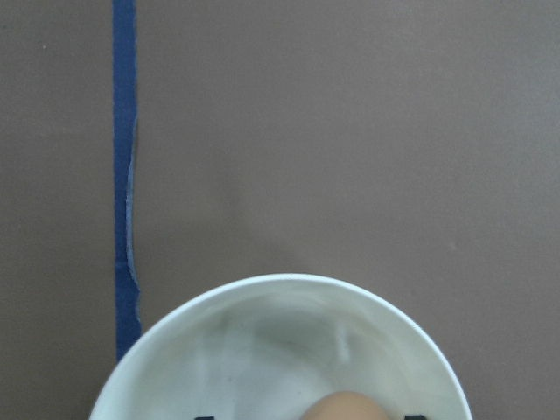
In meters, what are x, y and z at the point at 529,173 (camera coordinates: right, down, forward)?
(0.117, -0.018, 0.191)

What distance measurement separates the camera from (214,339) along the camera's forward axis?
0.161 meters

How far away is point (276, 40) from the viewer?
0.183 meters

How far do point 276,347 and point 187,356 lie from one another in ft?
0.117

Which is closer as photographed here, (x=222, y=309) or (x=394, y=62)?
(x=222, y=309)

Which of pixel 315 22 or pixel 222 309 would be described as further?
pixel 315 22

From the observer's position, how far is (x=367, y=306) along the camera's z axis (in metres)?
0.142

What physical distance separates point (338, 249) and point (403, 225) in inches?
1.26

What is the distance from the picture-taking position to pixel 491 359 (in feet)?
0.595

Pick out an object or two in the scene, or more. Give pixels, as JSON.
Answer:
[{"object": "egg", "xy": [346, 408]}]

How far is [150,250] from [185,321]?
43 mm

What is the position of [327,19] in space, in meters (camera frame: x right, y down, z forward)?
(0.022, -0.088, 0.187)

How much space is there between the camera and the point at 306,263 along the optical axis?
17.6 cm

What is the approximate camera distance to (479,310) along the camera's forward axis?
183 mm

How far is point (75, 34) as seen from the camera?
173mm

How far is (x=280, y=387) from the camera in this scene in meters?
0.166

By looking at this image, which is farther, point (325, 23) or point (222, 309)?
point (325, 23)

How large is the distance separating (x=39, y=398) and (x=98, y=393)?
2.2 cm
